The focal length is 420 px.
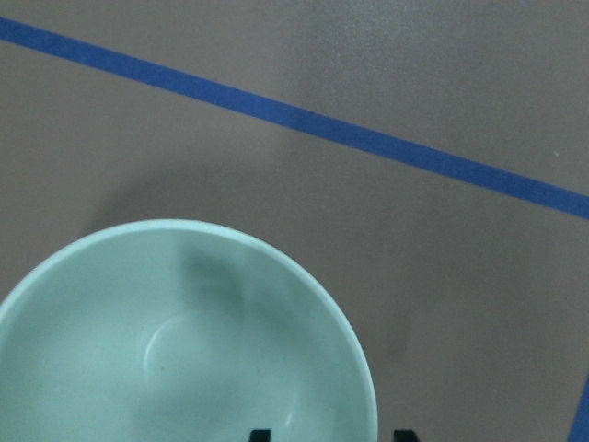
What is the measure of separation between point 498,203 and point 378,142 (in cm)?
6.1

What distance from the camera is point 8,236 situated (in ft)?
0.635

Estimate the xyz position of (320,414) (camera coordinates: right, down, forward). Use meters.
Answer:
(0.010, 0.078, 0.169)

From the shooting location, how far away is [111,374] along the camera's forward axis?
0.183m

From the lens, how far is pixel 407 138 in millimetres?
191

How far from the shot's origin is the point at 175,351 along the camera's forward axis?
190 millimetres

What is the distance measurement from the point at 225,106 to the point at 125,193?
6.0 cm

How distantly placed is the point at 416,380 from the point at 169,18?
0.651 feet

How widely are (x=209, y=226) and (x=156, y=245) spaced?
0.93 inches

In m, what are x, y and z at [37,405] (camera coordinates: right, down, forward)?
(-0.098, 0.071, 0.161)

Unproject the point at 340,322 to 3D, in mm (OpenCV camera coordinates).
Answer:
(15, 34, 139)

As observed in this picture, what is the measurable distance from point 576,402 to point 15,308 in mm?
234

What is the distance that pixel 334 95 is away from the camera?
0.191 meters

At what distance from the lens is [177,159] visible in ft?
0.631

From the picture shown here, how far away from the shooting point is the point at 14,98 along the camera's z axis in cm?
19.3

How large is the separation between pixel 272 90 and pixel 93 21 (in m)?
0.087

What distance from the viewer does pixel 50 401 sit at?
165 millimetres

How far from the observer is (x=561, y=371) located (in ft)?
0.630
